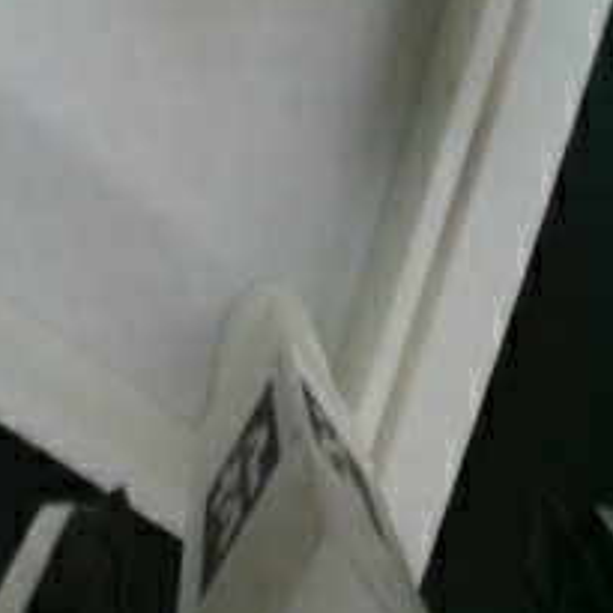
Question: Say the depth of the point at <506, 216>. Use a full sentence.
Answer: The point at <506, 216> lies at roughly 12.6 cm from the camera.

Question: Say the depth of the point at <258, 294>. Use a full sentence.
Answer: The point at <258, 294> lies at roughly 14.2 cm from the camera.

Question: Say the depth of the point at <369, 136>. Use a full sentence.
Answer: The point at <369, 136> lies at roughly 14.3 cm from the camera.

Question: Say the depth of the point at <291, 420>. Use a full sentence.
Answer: The point at <291, 420> lies at roughly 8.4 cm from the camera.

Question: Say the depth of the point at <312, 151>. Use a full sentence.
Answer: The point at <312, 151> lies at roughly 14.1 cm from the camera.

